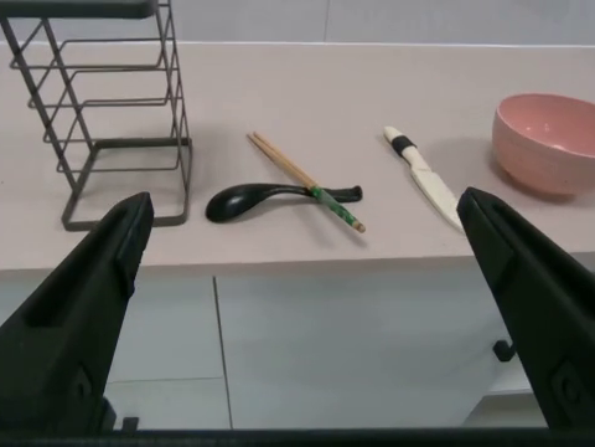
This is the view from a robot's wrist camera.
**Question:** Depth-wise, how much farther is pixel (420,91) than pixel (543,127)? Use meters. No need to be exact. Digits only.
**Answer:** 0.17

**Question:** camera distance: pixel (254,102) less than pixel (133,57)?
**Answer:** Yes.

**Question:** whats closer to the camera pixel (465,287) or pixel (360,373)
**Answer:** pixel (465,287)

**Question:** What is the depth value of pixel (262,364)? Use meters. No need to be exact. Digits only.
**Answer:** 0.50

